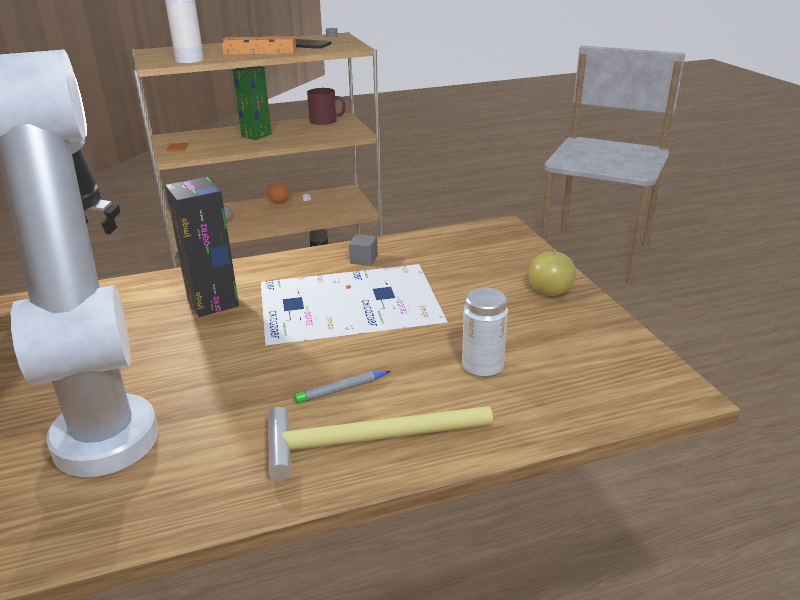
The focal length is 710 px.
distance from camera to the jar at (484, 332)? Answer: 99.1 cm
Camera-to-spot at (119, 473) range? Answer: 88.1 cm
Depth reading at the spot at (47, 210)? Answer: 78.3 cm
Of the two, the hammer at (359, 432) and the spot at (330, 288), which one is farther back? Answer: the spot at (330, 288)
Please estimate how far the spot at (2, 163) lies from the marker at (338, 386). Answer: 49.8 cm
How far does the camera sit from the marker at (338, 386)? Answer: 100.5 cm
